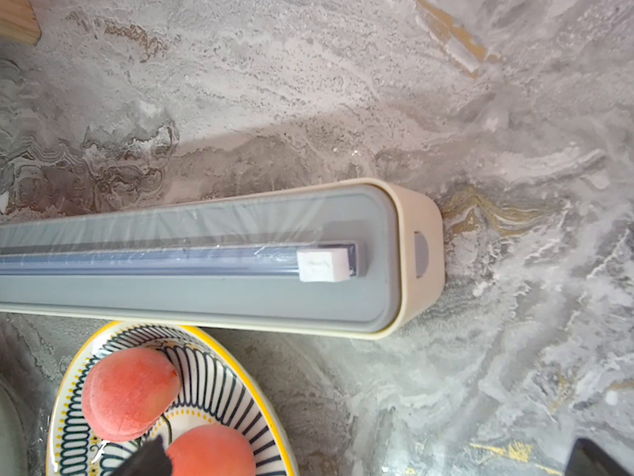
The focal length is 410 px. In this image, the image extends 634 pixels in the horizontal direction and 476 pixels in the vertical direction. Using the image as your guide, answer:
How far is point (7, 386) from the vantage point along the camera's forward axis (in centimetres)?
38.9

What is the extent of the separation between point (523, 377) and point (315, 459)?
0.120 metres

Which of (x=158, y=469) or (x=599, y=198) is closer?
(x=158, y=469)

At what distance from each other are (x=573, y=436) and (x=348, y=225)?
0.124 m

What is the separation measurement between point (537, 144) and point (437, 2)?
0.080 m

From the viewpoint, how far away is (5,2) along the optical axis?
35.7cm

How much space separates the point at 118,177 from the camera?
31.6 centimetres

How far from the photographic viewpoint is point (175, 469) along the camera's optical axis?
21.5cm

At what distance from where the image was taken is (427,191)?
0.193 m

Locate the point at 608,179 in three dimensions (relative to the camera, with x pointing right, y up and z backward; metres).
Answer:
(0.117, 0.022, -0.153)

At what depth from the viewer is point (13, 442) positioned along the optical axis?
0.357m

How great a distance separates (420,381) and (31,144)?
0.370m

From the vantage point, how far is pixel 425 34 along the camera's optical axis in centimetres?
19.3

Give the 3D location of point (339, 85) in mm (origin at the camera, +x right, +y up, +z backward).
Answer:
(13, 76, -219)

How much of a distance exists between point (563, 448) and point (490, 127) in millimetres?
131

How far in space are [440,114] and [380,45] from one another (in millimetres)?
48

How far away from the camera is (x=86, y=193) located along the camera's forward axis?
0.338 metres

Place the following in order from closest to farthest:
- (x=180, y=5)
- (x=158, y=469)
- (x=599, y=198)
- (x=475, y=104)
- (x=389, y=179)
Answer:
1. (x=158, y=469)
2. (x=599, y=198)
3. (x=475, y=104)
4. (x=389, y=179)
5. (x=180, y=5)

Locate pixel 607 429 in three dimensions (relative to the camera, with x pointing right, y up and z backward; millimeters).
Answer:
(116, -71, -154)

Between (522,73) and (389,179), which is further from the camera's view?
(389,179)

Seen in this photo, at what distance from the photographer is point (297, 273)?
156 millimetres

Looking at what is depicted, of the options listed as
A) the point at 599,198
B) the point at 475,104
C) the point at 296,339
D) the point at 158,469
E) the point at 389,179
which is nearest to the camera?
the point at 158,469

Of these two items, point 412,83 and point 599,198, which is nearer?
point 599,198
